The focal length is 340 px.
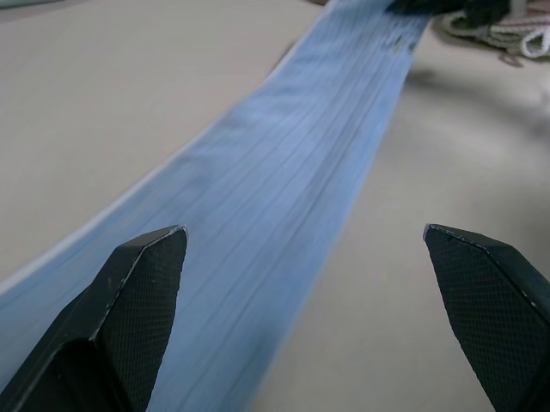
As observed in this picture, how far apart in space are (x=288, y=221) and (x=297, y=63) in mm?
205

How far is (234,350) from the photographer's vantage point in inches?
5.43

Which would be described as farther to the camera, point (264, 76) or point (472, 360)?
point (264, 76)

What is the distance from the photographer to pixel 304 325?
0.152 metres

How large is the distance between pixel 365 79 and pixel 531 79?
22.8 centimetres

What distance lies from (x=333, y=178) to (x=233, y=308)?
0.373 feet

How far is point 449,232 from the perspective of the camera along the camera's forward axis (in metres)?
0.090

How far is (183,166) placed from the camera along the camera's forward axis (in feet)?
0.716

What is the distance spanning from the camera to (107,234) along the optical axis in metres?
0.172

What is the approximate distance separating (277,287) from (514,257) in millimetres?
106

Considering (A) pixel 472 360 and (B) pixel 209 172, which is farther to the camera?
(B) pixel 209 172

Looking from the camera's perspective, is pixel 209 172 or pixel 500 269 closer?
pixel 500 269

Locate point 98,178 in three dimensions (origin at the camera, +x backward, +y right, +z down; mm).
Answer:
(-206, -108, -17)

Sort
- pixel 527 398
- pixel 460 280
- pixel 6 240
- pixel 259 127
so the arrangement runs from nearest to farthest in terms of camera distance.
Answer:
pixel 527 398, pixel 460 280, pixel 6 240, pixel 259 127

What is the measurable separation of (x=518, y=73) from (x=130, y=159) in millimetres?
441

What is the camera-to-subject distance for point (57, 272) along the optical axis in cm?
15.4

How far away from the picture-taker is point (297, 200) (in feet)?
0.674

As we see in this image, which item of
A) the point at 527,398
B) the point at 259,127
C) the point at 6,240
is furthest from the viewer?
the point at 259,127

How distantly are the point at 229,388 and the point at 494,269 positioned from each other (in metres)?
0.103

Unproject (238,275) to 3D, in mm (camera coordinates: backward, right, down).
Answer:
(-162, -18, 33)

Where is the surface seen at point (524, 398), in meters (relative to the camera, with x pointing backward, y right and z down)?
(-0.061, 0.045, 0.035)

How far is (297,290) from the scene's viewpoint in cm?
16.3

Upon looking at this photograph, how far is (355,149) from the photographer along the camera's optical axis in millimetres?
251
